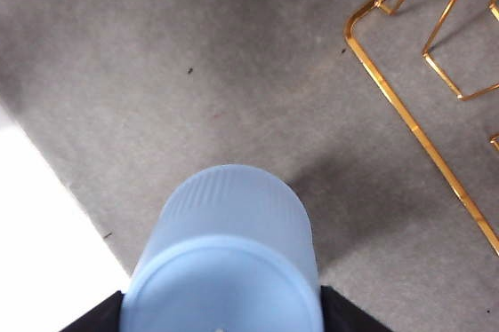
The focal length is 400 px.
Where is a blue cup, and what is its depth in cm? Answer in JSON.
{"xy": [221, 328], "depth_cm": 10.9}
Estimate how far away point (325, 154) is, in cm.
31.9
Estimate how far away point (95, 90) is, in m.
0.352
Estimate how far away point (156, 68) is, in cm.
34.0
